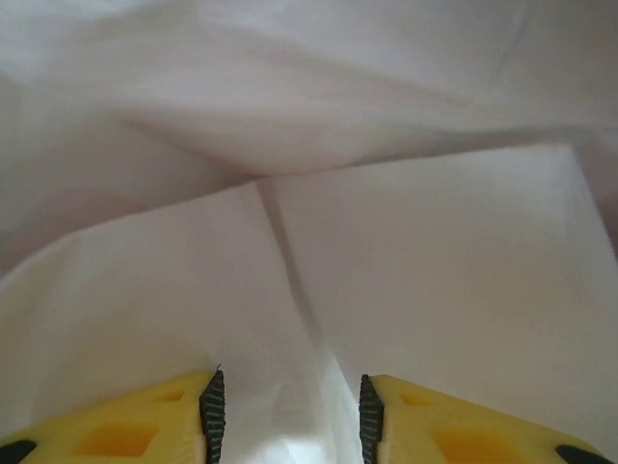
The 3D distance between the spot at pixel <454, 407> and the spot at pixel <473, 411> comes to 0.3 cm.
The depth of the spot at pixel <450, 431> is 7.2 cm.
Seen from the camera, the spot at pixel <473, 411> lies at a depth of 7.5 cm.
Taking depth into account, the spot at pixel <177, 450> and the spot at pixel <450, 431> are 4.2 cm apart.
